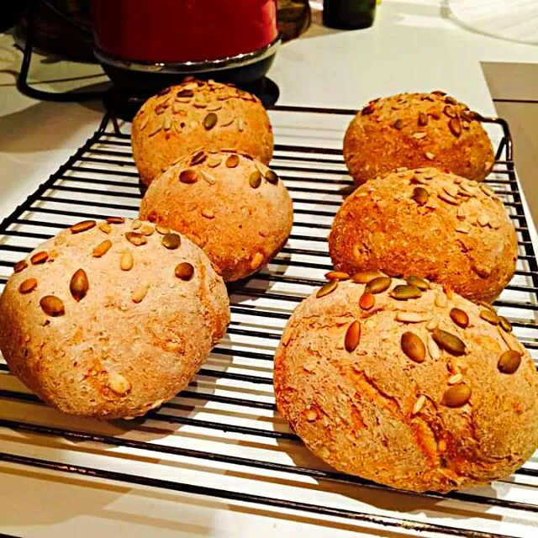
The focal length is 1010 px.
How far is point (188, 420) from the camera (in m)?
0.430
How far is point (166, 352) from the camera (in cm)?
41.9
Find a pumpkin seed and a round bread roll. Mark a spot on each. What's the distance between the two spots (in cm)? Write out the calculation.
Pumpkin seed: pixel (413, 346), depth ≈ 38.7 cm
Round bread roll: pixel (408, 384), depth ≈ 38.5 cm
Gap across the image ≈ 1.4 cm
Depth gap = 38.7 − 38.5 = 0.2 cm
Straight-line distance = √(gap across the image² + depth gap²) = √(1.4² + 0.2²) = 1.4 cm
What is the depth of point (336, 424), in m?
0.393
